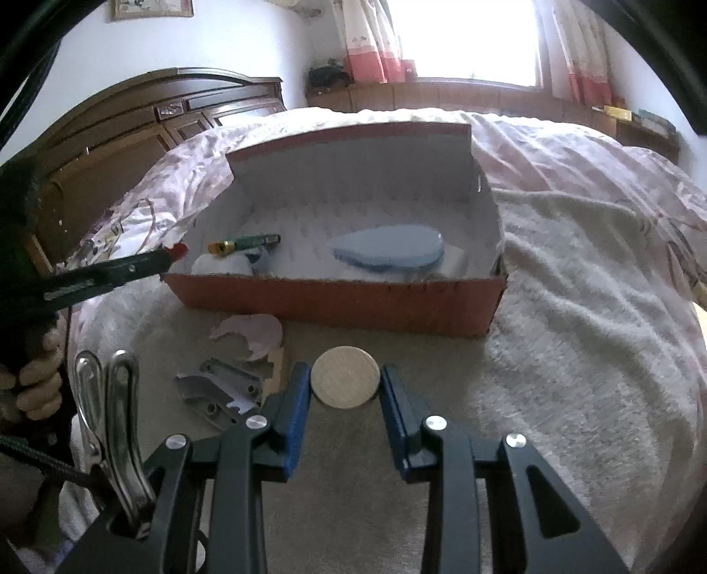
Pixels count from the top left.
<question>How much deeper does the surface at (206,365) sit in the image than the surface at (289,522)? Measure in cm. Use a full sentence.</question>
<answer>Compared with the surface at (289,522), the surface at (206,365) is farther from the lens by 8 centimeters.</answer>
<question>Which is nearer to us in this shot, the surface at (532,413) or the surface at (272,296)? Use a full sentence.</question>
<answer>Of the surface at (532,413) and the surface at (272,296), the one in front from the camera's view is the surface at (532,413).</answer>
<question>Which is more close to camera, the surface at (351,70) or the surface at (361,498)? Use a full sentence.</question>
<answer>Between the surface at (351,70) and the surface at (361,498), the one more in the foreground is the surface at (361,498).</answer>
